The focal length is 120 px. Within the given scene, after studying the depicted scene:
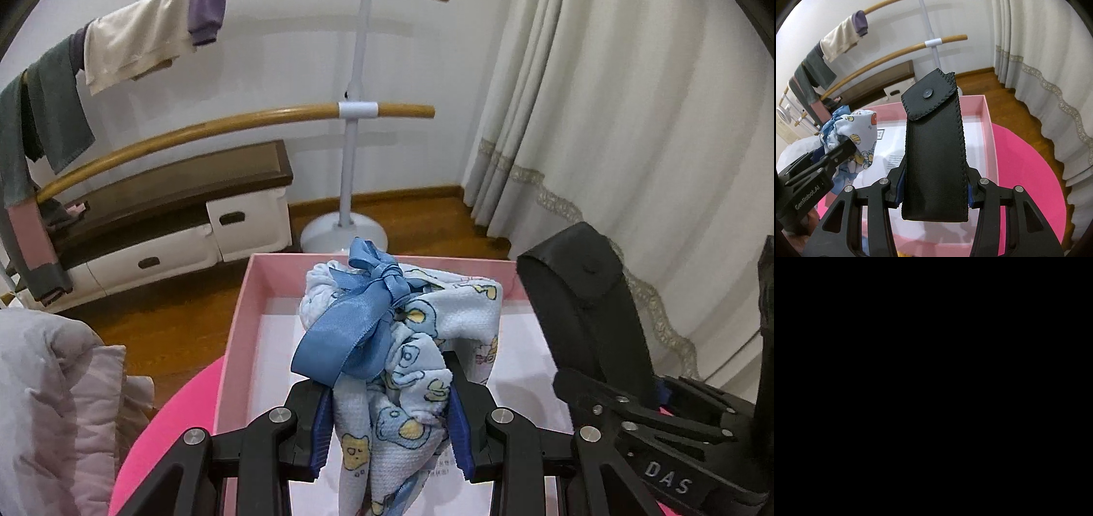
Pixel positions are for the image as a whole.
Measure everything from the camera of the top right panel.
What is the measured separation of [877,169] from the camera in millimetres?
204

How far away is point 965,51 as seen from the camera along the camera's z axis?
1180 millimetres

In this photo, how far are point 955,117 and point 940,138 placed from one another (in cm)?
2.0

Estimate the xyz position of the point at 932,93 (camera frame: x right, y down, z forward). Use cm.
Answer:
(-0.1, -3.3, 11.4)

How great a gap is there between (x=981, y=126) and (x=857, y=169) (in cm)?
21.2

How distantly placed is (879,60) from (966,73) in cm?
108.3

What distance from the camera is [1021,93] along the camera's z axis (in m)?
0.931

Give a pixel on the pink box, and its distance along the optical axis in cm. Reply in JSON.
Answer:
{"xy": [987, 110], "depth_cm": 16.6}

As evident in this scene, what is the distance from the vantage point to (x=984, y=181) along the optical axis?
0.076m

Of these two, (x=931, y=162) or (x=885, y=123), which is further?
(x=885, y=123)

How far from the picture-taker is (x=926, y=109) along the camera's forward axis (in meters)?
0.110

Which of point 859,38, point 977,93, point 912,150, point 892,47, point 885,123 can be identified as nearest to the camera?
point 912,150

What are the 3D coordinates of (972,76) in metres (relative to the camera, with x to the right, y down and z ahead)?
(0.508, -0.660, 1.415)

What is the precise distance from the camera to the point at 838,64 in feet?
3.006

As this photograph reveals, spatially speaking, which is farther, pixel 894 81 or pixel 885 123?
pixel 894 81

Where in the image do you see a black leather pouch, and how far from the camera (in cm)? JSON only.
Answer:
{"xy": [935, 148], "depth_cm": 9.5}

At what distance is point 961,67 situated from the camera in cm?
136.4

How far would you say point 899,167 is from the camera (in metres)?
0.097

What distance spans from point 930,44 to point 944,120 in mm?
916
